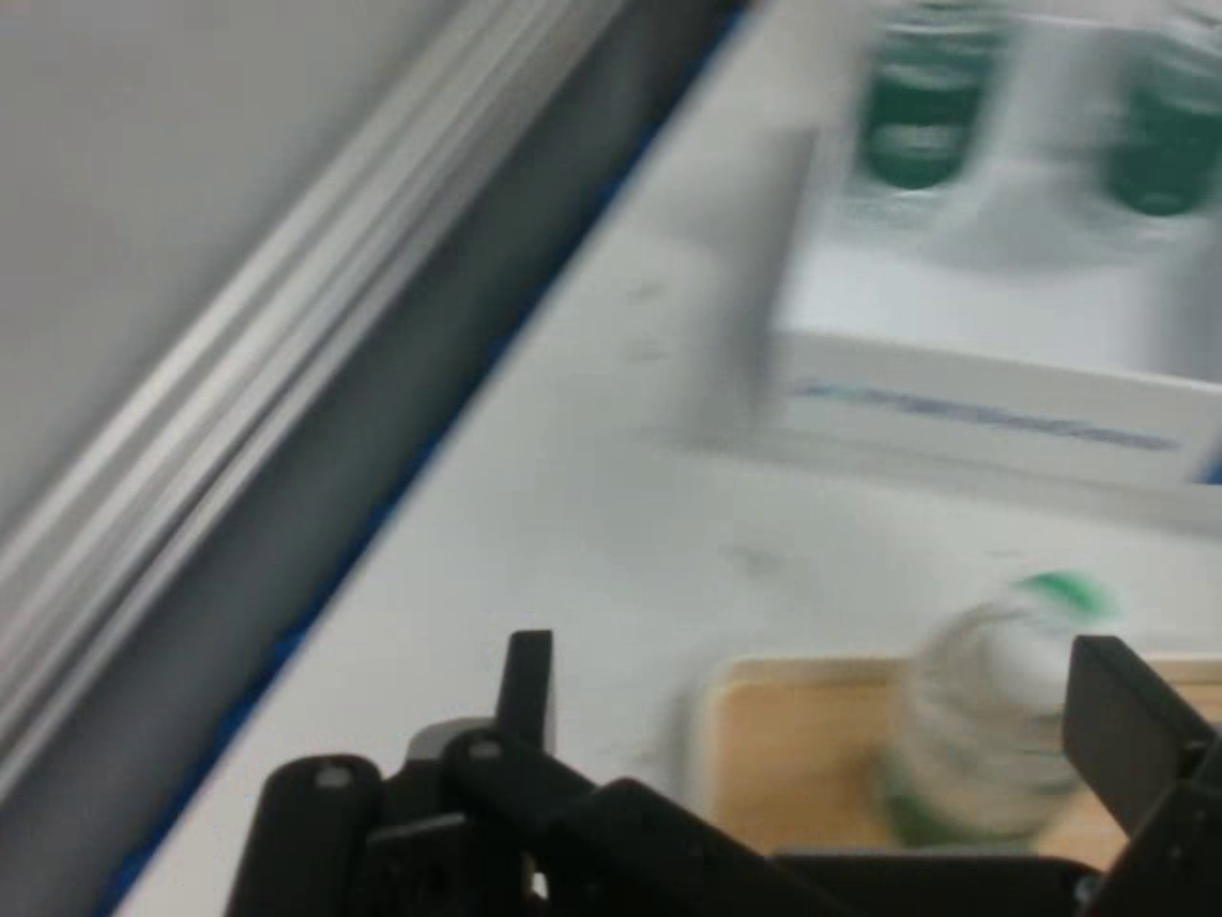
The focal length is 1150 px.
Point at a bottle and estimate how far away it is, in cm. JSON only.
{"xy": [940, 46], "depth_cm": 49.7}
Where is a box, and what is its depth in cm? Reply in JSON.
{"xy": [1003, 319], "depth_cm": 53.3}
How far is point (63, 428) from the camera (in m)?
0.53
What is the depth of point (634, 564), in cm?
48.2
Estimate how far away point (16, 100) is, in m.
0.46
